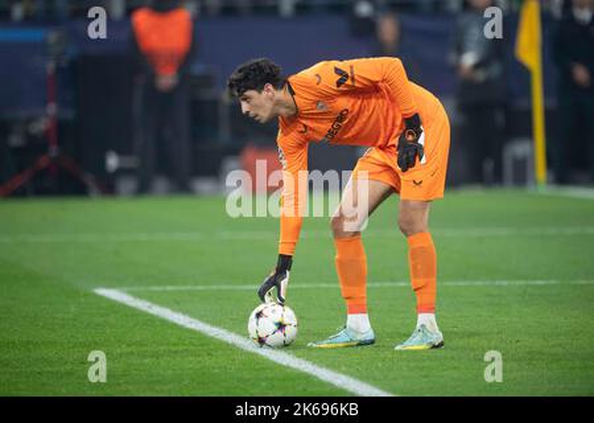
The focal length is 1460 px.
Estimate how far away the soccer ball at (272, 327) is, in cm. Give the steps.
Edge pixels: (247, 325), (297, 325)
Real span ~ 32.4 cm
Apparent span = 297 - 247 = 50 px
Distance = focal length * real span / apparent span = 1460 * 32.4 / 50 = 946.1 cm
